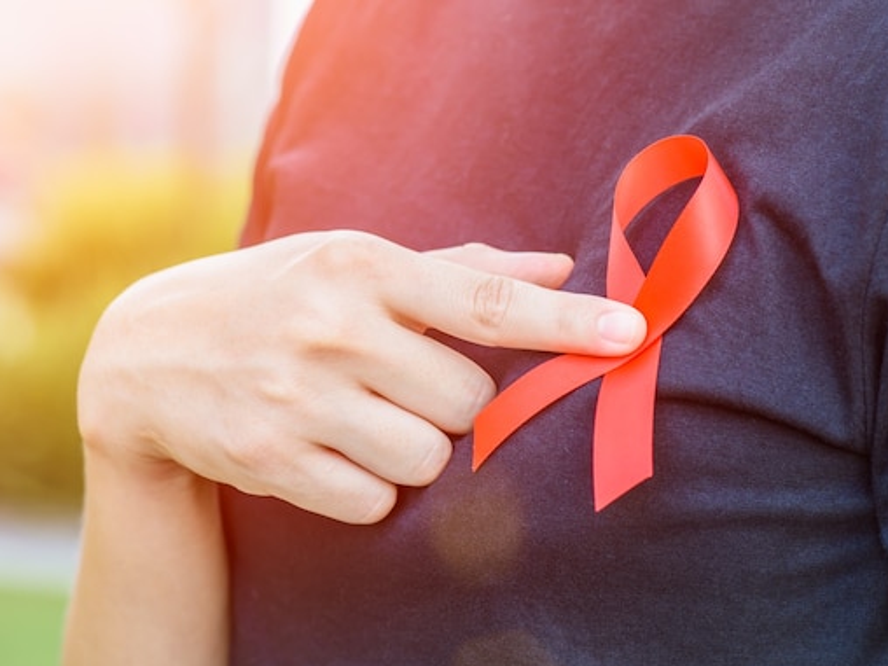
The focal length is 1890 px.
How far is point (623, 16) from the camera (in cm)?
60.8
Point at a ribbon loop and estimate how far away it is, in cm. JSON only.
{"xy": [640, 292], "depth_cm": 56.0}
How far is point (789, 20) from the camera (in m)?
0.568
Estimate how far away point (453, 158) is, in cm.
63.5
